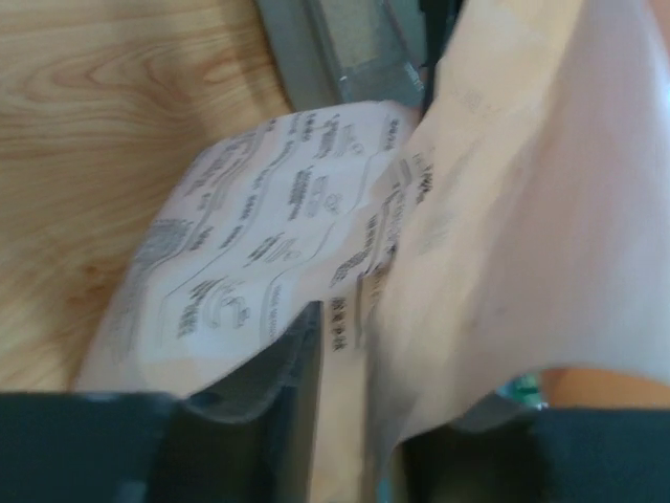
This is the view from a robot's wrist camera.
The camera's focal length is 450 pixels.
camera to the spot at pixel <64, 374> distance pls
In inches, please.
9.6
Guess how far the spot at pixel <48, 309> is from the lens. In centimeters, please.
23.9
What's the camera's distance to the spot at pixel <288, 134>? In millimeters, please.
248
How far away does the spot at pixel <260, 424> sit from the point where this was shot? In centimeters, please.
5.5
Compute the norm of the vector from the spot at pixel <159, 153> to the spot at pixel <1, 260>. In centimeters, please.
11.1
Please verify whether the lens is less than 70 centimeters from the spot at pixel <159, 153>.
yep
